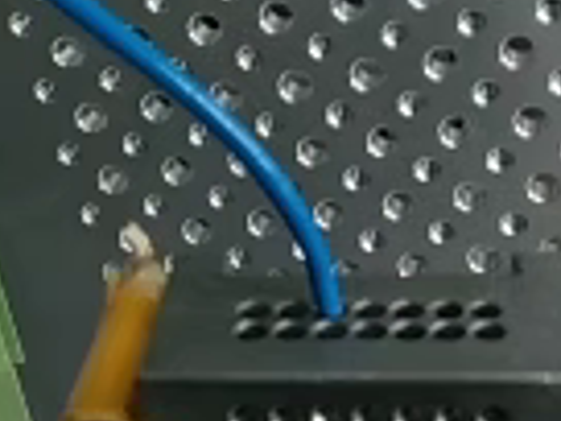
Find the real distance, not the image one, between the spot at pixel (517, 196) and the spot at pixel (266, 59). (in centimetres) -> 7.7
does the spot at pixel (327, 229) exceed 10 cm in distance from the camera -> Yes.
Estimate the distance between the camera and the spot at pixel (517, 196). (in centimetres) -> 33.3
